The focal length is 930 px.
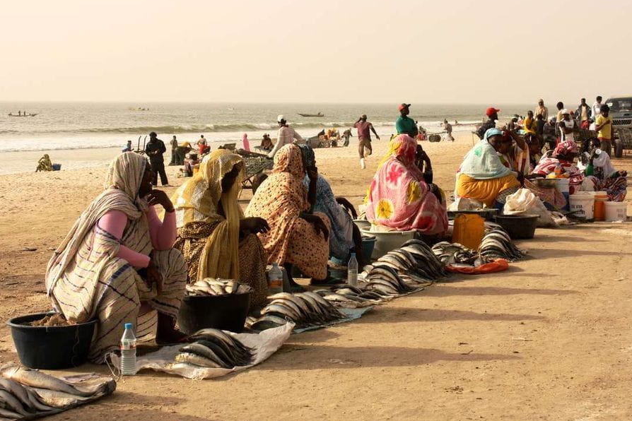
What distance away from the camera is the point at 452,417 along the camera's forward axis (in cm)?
441

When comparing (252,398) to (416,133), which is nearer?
(252,398)

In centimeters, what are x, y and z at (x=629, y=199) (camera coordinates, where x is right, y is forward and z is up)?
(509, 1512, 18)

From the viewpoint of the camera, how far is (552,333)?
612cm

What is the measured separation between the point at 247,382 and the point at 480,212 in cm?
593

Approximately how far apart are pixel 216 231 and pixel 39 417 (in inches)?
104

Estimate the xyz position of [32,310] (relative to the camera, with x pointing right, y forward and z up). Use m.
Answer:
(-2.17, 7.14, -0.76)

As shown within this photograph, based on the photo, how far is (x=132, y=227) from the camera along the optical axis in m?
5.70

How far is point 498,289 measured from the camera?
781 centimetres

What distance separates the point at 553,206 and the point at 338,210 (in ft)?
15.5

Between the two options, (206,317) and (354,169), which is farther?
(354,169)

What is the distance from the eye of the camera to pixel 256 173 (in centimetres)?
1633

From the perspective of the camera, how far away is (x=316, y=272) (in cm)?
792

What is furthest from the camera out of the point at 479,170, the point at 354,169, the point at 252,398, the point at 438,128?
the point at 438,128

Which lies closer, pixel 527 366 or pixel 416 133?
pixel 527 366

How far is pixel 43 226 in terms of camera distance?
12.7 m

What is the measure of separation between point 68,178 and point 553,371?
18.8m

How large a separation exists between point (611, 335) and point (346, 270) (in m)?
2.92

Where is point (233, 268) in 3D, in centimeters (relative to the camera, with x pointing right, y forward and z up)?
(-61, 688, -43)

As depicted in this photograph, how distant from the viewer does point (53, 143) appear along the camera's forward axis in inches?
1891

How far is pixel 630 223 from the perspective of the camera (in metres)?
12.1

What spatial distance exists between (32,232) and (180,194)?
5561mm

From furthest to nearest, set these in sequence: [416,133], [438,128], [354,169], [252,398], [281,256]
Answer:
[438,128]
[354,169]
[416,133]
[281,256]
[252,398]
